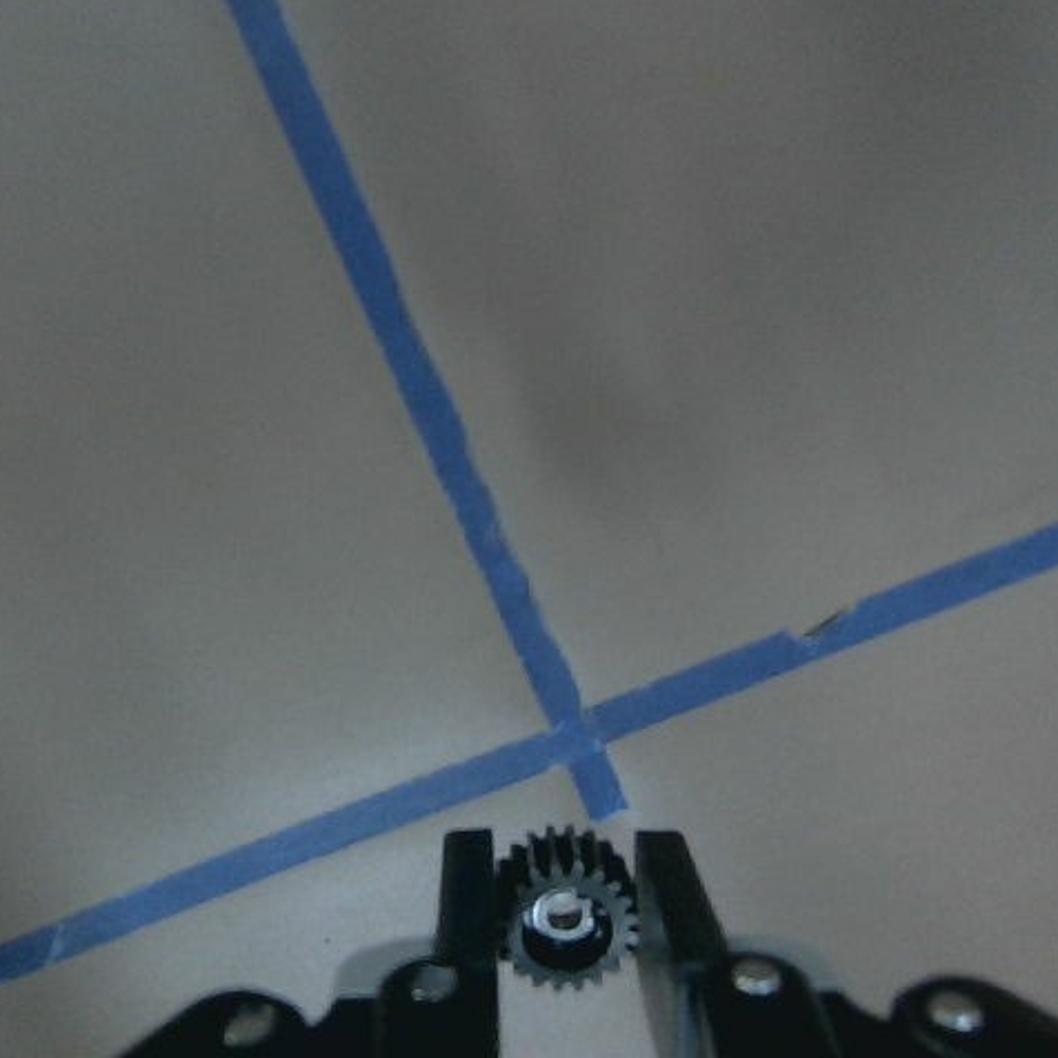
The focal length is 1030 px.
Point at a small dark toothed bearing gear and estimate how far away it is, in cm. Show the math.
Position in the image: (563, 885)
Edges: (561, 833), (574, 986)
Size in pixels = √((574 − 561)² + (986 − 833)²) = 154 px
Physical size ≈ 2.2 cm
Distance = focal length × physical size ÷ size in pixels = 1030 × 2.2 ÷ 154 = 14.7 cm
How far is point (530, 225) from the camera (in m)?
0.222
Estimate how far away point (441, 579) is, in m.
0.236
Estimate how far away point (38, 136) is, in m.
0.220
